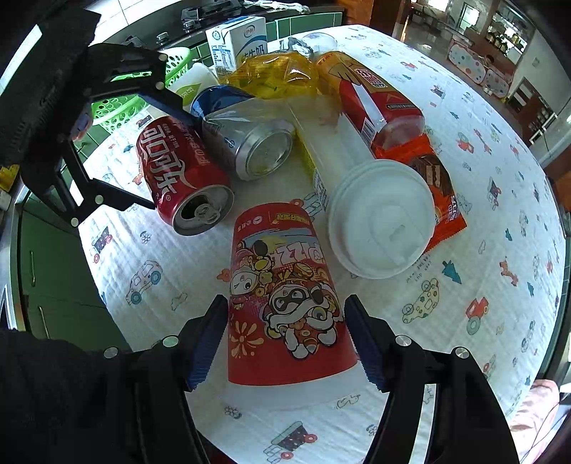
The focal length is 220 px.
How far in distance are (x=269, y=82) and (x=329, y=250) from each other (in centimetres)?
17.6

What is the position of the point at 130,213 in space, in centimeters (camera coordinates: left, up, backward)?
(17.1, 3.3, -20.0)

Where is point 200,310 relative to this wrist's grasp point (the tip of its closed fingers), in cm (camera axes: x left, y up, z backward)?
(7.2, -2.0, -4.0)

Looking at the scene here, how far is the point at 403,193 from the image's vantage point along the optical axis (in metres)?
0.13

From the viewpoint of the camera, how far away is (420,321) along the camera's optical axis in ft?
0.52

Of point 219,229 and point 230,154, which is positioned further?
point 219,229

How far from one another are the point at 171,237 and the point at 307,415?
0.20 metres

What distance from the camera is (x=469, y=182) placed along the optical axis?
198 millimetres

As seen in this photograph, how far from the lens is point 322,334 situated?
94mm

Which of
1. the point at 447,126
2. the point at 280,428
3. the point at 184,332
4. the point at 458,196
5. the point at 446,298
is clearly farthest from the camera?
the point at 447,126

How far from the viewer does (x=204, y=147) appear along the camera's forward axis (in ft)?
0.52

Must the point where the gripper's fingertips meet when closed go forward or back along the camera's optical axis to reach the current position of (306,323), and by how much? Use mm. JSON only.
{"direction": "back", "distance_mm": 33}

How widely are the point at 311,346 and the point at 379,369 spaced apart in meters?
0.03

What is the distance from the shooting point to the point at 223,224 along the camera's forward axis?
0.623ft

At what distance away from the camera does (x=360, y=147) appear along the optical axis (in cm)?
17.1

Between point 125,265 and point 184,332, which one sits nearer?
point 184,332

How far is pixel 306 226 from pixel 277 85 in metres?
0.15

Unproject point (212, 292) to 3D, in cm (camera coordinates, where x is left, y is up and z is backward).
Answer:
(6.0, -4.1, -17.3)

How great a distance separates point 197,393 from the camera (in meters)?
0.15

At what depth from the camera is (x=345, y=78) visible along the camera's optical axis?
6.65 inches

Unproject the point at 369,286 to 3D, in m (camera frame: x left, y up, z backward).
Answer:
(-0.070, -0.036, -0.170)

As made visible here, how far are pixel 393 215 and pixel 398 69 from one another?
358mm

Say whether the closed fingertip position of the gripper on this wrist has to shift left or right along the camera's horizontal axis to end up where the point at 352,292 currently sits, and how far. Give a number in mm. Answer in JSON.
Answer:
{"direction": "right", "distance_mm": 53}

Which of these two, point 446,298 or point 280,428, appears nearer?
point 280,428

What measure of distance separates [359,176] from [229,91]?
0.15 meters

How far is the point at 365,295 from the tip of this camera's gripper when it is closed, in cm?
7.7

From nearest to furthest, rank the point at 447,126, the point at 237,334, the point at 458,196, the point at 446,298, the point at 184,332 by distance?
1. the point at 184,332
2. the point at 237,334
3. the point at 446,298
4. the point at 458,196
5. the point at 447,126
